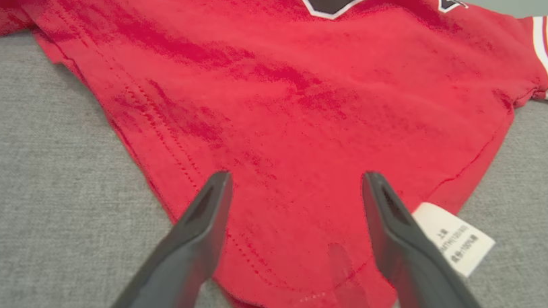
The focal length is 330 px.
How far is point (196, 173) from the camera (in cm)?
13.7
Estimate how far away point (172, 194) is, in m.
0.130
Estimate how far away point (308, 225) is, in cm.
13.4
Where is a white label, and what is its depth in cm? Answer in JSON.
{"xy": [458, 239], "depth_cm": 12.5}
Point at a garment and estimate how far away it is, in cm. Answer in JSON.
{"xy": [276, 65], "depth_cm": 17.4}
